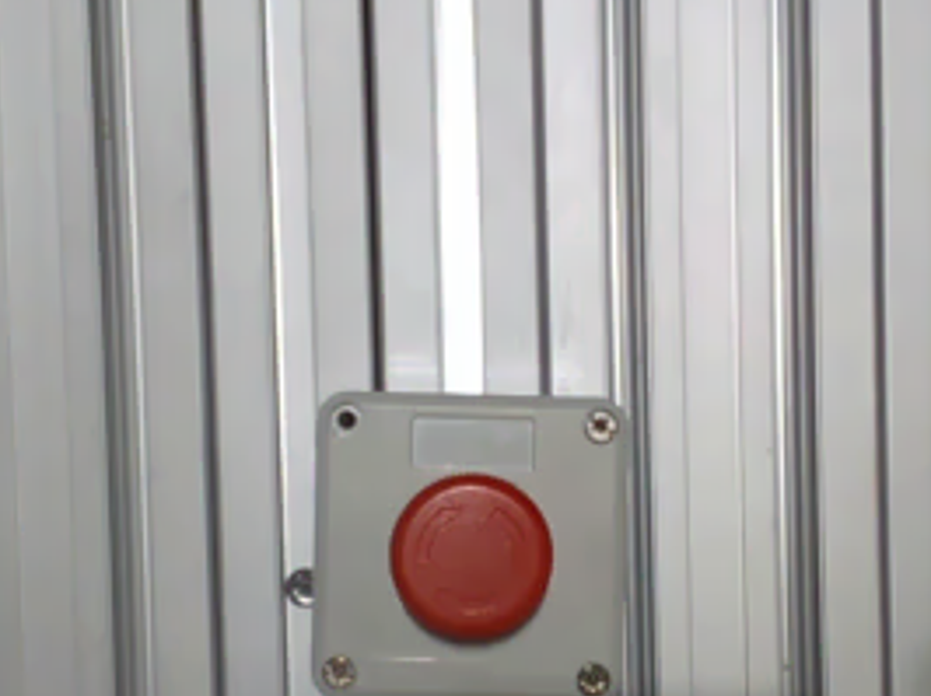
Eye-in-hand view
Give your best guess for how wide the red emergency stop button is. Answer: 33 millimetres
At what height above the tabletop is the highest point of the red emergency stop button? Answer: 91 millimetres
